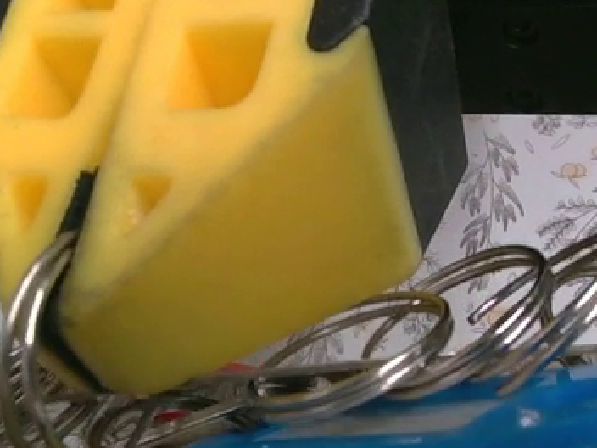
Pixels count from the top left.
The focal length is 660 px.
1. If you stood in front of the camera looking at it, would the flat blue plastic tag at [421, 440] be on your right?
no
2. Measured horizontally, which side edge of the photo is a shorter distance from the flat blue plastic tag at [421, 440]: right or left?
right
